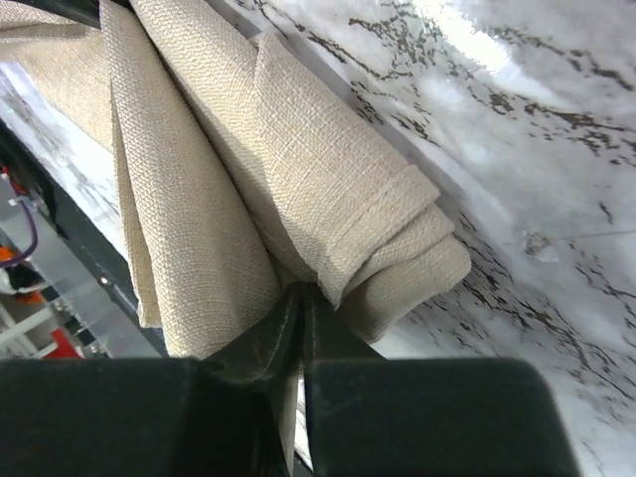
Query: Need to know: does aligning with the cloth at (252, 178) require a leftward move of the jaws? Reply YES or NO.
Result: YES.
